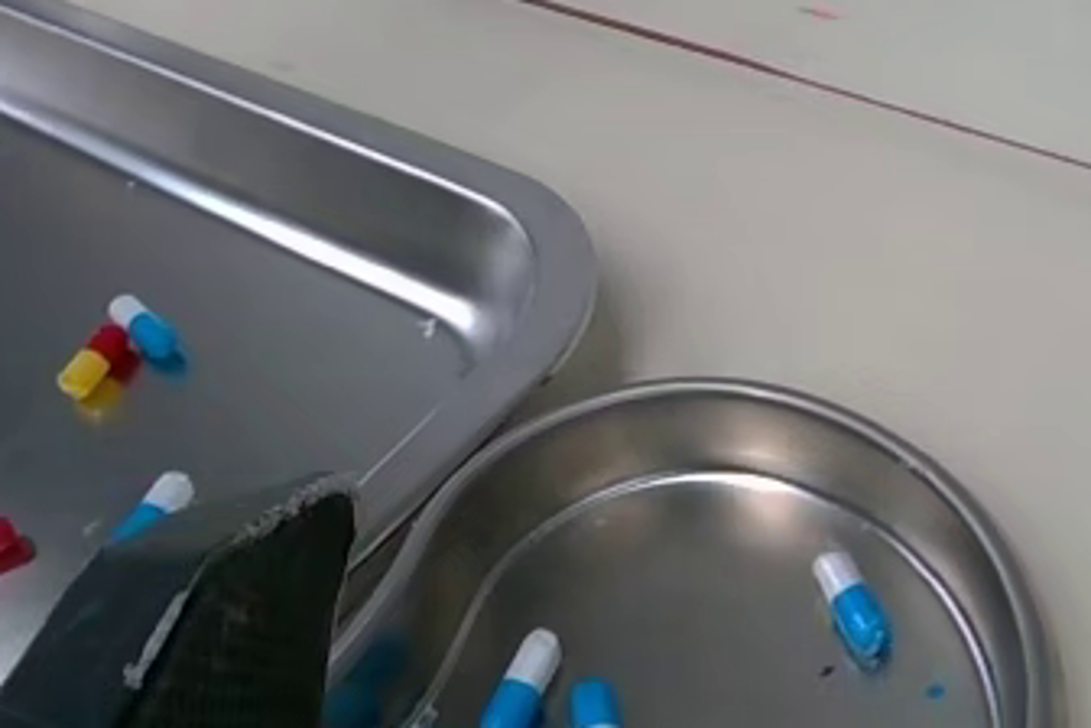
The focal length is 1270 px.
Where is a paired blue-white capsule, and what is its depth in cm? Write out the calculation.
Location: (858, 619)
Edge pixels: (825, 552), (879, 660)
Apparent size = sqrt((879 - 825)^2 + (660 - 552)^2) = 121 px
Actual size: about 2.1 cm
Depth = focal length * actual size / apparent size = 1270 * 2.1 / 121 = 22.0 cm
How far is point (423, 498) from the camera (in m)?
0.221
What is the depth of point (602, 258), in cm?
28.4
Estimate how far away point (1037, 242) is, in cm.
27.6
